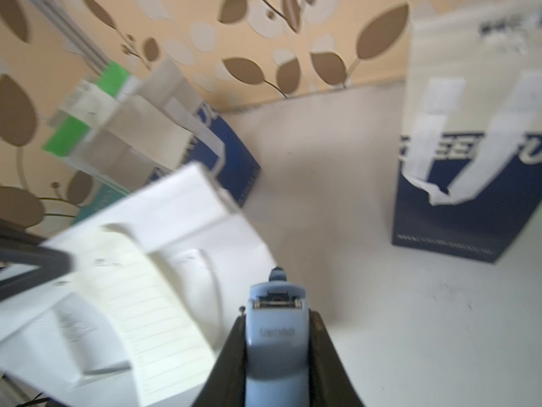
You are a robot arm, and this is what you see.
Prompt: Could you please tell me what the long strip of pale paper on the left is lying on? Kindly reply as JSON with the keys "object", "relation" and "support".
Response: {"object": "pale paper strip", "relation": "on", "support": "white object"}

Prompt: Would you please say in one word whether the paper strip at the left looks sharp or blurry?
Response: Blurry

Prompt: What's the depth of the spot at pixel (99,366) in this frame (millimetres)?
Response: About 215 millimeters.

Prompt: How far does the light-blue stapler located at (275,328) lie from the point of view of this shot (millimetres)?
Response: About 74 millimeters.

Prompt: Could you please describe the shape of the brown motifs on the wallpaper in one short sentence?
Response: They are shaped like pointed oval leaves.

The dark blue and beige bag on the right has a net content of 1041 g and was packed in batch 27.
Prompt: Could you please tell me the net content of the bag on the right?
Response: 1041 g

